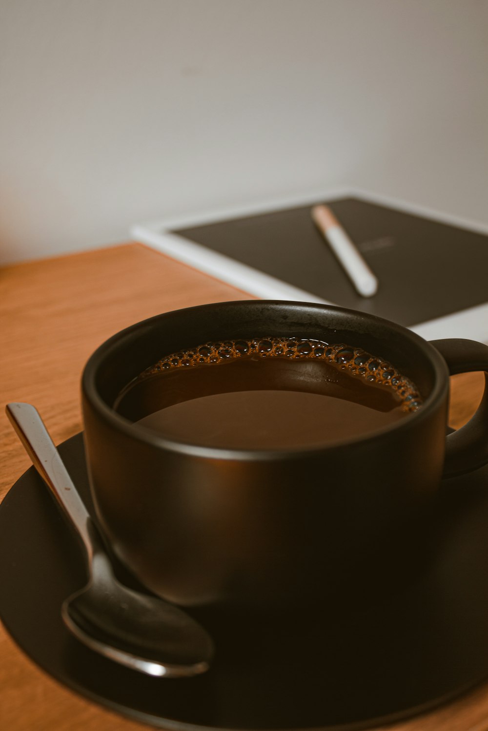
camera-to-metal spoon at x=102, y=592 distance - 25.8 cm
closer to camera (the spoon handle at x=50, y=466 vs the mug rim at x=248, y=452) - The mug rim
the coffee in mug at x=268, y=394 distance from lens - 29.7 cm
